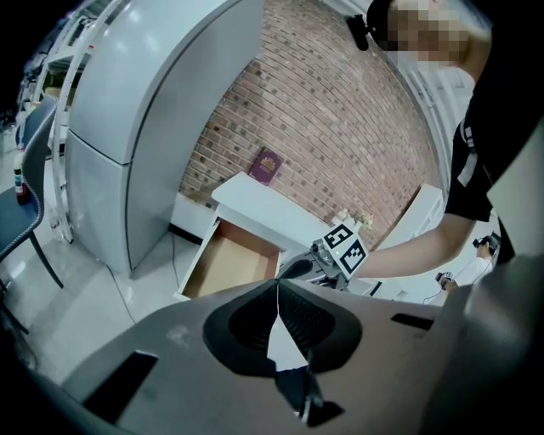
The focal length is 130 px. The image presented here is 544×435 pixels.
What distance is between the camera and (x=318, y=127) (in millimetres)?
772

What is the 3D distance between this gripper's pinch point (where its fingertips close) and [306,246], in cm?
35.1

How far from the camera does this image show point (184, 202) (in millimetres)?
851

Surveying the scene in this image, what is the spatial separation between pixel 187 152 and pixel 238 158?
326 mm

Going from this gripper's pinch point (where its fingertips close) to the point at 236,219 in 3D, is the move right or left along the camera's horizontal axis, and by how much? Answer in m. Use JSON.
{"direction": "left", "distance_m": 0.138}

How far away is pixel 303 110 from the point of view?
2.324 ft

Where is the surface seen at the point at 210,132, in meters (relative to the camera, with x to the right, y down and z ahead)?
(-0.428, -0.557, 0.702)

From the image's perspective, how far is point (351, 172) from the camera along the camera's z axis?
3.120ft

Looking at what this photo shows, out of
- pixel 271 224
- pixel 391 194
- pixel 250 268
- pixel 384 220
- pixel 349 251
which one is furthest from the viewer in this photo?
pixel 384 220

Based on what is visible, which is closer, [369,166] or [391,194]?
[369,166]

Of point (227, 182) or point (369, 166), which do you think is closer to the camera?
point (227, 182)

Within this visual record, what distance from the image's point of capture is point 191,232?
943 mm

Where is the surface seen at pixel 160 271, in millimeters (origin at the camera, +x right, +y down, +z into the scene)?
(-737, 346, 621)

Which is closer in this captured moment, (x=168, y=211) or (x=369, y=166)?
(x=168, y=211)

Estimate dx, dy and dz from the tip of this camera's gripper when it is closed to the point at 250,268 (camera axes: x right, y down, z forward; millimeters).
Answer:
(-115, 167, 411)

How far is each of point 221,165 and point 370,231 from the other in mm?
1622

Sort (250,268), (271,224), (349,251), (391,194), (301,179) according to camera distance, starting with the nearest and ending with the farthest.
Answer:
1. (349,251)
2. (271,224)
3. (250,268)
4. (301,179)
5. (391,194)

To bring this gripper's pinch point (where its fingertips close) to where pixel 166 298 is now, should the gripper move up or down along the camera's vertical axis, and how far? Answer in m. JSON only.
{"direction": "down", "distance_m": 0.413}

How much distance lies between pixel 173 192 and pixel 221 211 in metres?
0.608

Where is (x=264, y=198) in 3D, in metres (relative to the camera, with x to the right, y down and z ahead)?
(-0.052, -0.093, 0.616)

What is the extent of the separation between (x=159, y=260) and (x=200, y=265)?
1.890 feet

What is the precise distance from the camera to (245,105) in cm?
65.7

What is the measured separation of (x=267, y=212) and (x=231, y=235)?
191mm

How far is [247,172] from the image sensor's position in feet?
2.794

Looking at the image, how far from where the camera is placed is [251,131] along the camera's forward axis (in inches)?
29.11

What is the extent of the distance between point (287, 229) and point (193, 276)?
379mm

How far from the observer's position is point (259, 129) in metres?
0.742
